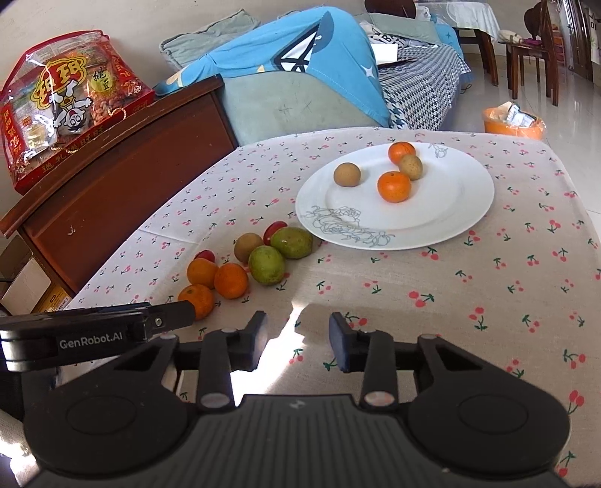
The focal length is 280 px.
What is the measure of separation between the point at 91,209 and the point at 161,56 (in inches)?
26.84

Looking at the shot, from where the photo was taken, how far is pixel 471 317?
148mm

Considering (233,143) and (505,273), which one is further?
(233,143)

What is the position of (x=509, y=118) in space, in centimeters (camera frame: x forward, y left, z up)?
(51.8, -56.7, 35.9)

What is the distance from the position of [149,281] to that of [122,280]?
59 millimetres

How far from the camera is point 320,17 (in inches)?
12.14

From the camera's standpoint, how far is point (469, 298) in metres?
0.16

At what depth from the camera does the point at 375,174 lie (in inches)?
11.85

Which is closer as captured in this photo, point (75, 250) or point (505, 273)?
point (505, 273)

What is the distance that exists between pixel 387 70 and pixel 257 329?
0.79 metres

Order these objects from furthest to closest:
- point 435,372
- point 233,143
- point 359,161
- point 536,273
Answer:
1. point 233,143
2. point 359,161
3. point 536,273
4. point 435,372

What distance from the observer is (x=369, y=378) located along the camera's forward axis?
6.6cm

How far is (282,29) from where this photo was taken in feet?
1.12

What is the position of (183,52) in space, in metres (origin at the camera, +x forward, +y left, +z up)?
(0.592, 0.320, 0.565)

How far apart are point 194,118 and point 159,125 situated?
7.9 centimetres

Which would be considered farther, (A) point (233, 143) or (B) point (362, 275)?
(A) point (233, 143)

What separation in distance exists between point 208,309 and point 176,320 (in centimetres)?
4.7

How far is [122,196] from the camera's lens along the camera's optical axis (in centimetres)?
39.0

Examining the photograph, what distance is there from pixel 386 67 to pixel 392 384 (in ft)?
2.89

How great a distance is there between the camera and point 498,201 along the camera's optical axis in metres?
0.21

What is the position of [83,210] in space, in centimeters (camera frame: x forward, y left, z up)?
(33.9, 33.1, 6.6)

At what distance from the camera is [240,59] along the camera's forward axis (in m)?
0.42

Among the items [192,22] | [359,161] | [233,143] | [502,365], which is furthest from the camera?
[192,22]
